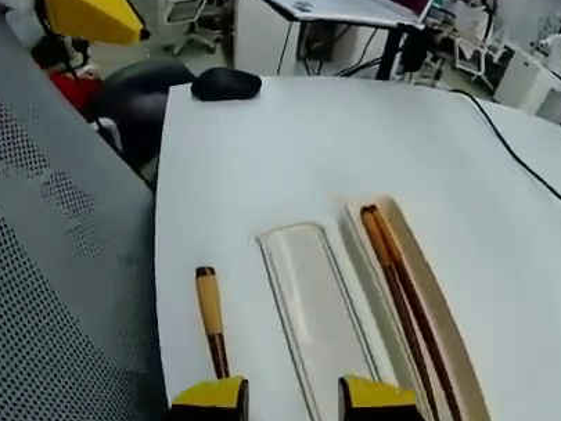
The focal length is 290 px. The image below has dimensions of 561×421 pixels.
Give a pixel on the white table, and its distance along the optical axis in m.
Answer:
(299, 147), 0.330 m

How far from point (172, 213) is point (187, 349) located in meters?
0.126

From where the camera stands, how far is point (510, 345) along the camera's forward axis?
19.0 cm

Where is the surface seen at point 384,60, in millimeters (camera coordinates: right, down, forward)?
(270, -410, 676)

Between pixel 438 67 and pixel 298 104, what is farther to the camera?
pixel 438 67

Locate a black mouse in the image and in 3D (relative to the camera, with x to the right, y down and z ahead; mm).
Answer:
(226,85), at (-75, -179, 383)

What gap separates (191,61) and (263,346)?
2.774 metres

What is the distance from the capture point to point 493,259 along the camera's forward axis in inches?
9.92

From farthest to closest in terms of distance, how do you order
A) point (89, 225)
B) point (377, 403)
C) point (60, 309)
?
1. point (89, 225)
2. point (60, 309)
3. point (377, 403)

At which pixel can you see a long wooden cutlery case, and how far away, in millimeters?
(452, 330), 182 millimeters

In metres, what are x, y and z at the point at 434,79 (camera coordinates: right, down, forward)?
(1.383, -1.253, 2.243)

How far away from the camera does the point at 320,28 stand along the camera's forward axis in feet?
7.611

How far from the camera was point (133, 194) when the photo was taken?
0.248 meters

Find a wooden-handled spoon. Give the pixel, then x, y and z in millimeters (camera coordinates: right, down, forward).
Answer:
(211, 320), at (-49, 77, 192)

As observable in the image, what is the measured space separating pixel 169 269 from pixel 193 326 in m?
0.053

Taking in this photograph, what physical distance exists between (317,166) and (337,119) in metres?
0.108

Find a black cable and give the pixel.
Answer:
[549,189]

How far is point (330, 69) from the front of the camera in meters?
2.168

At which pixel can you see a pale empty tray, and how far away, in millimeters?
[313,306], 210 millimeters

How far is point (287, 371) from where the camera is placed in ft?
0.582

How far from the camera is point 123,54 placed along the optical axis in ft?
8.678

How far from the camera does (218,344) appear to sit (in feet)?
0.595

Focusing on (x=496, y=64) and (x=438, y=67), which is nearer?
(x=438, y=67)
